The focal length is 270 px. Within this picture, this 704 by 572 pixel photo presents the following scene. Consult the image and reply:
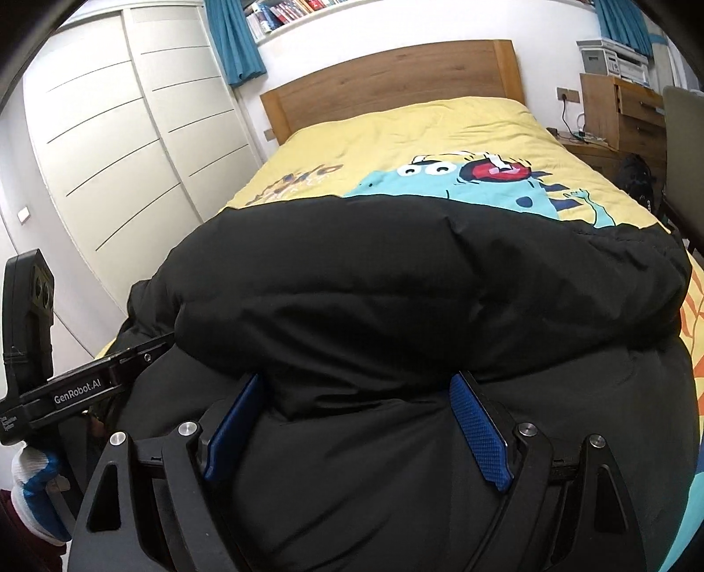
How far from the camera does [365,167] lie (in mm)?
783

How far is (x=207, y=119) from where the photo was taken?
116.9cm

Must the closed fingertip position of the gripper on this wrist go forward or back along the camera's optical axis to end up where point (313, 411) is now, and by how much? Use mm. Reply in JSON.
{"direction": "back", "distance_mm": 25}

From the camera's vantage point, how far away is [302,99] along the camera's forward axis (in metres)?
1.284

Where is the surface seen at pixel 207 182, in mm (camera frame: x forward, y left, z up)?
(1250, 849, 658)

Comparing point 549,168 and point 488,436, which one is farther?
point 549,168

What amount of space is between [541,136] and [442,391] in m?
1.097

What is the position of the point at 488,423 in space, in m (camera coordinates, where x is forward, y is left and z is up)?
(0.077, -0.043, -0.041)

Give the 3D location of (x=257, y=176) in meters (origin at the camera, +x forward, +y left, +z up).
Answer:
(1.163, 0.491, 0.601)

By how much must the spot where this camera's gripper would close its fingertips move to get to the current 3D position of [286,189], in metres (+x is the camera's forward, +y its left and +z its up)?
(0.710, 0.242, 0.405)

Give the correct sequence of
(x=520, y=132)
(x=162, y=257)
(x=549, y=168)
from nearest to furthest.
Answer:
(x=549, y=168), (x=520, y=132), (x=162, y=257)

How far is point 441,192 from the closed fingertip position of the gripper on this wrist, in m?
0.494

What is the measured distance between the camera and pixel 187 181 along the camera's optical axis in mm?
1129

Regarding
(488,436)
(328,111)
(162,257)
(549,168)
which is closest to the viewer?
(488,436)

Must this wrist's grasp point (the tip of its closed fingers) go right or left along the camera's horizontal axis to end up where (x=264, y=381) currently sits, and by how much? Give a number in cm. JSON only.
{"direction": "left", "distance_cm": 4.2}

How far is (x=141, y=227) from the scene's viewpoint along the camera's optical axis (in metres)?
0.906

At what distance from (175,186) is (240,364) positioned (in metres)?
1.429

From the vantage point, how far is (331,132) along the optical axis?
1192 millimetres

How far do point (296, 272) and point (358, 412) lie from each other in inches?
2.44

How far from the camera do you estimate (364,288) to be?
10.0cm

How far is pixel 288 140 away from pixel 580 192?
1.454m

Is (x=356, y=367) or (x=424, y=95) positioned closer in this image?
(x=356, y=367)

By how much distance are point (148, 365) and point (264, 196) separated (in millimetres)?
873

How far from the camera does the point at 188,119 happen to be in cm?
104.6

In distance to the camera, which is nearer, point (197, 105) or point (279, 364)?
point (279, 364)

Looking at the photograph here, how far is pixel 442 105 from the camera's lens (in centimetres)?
99.1

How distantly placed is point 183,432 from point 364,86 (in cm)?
164.7
